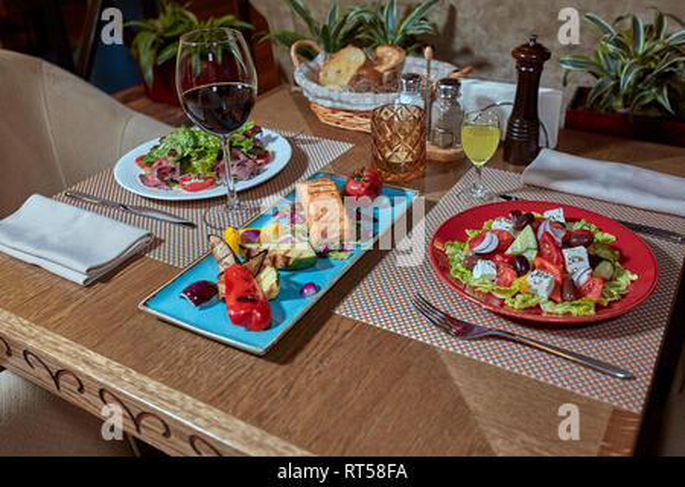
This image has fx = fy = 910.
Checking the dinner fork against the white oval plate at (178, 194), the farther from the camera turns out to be the white oval plate.
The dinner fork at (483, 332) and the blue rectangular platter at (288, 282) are 20 centimeters apart.
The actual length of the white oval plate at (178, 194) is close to 22 centimeters.
